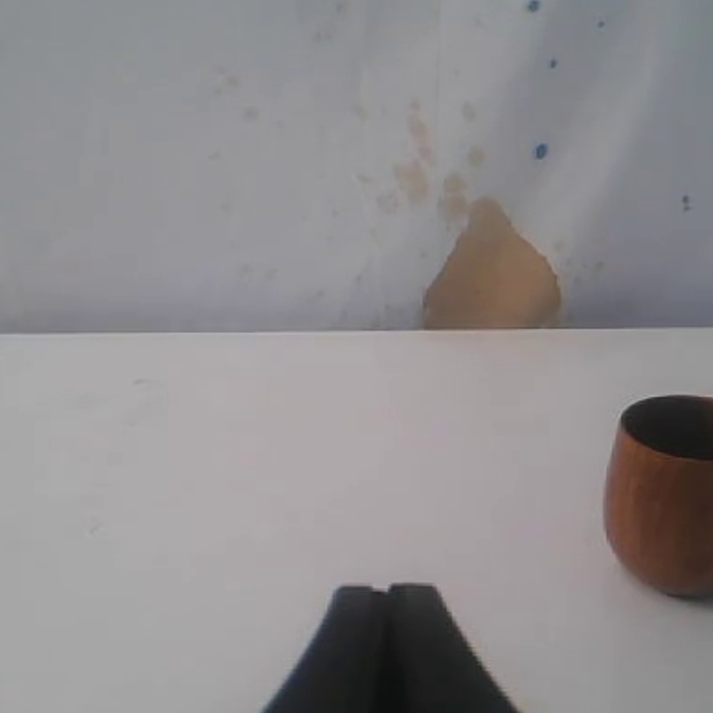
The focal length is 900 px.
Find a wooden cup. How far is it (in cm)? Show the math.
Location: (688, 495)
Endpoints: (679, 595), (699, 398)
Span in pixels = √((699 − 679)² + (595 − 398)²) = 198 px
Real span ≈ 9.2 cm
Depth = focal length × real span ÷ span in pixels = 900 × 9.2 ÷ 198 = 41.8 cm
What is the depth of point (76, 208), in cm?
68.8
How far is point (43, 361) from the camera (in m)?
0.679
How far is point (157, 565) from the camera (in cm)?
45.6
